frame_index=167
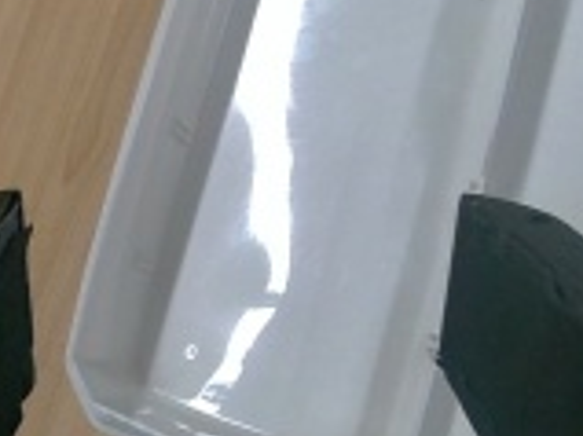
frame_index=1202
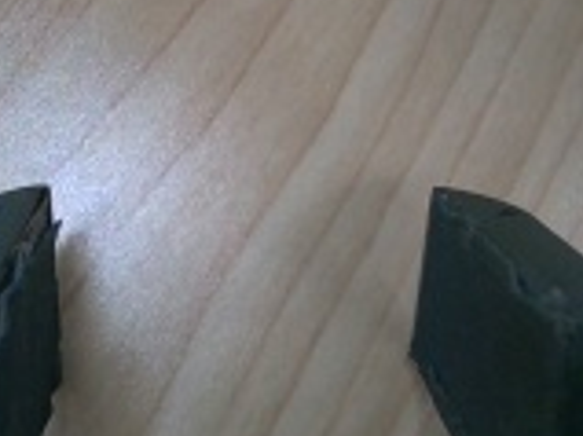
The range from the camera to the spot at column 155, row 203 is 0.12 metres.
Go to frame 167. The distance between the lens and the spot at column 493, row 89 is 0.21 metres.
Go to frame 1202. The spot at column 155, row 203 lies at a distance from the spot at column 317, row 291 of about 0.03 metres.
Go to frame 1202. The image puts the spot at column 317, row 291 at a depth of 0.12 metres.
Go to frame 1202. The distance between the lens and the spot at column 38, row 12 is 0.12 metres.
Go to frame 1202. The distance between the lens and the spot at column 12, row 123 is 0.12 metres.
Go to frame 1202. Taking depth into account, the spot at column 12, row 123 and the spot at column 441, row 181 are 0.06 metres apart.
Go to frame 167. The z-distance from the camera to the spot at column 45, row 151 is 0.36 metres.
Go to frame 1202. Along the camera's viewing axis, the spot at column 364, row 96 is 0.12 metres out.
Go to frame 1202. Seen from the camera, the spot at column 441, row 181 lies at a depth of 0.12 metres.
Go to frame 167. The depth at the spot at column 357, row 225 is 0.21 metres.
